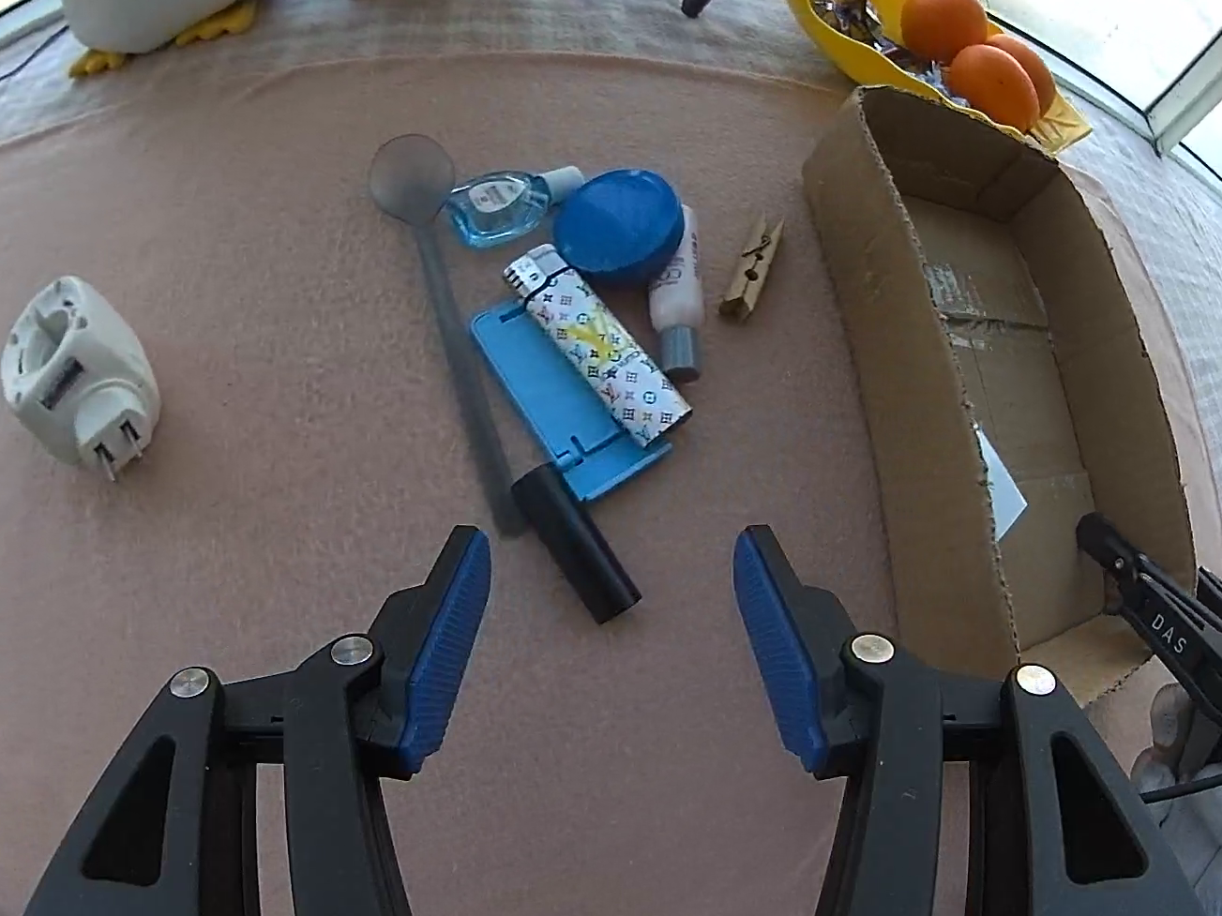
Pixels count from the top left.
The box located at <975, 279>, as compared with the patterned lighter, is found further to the right in the image.
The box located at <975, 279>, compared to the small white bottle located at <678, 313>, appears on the right side in the image.
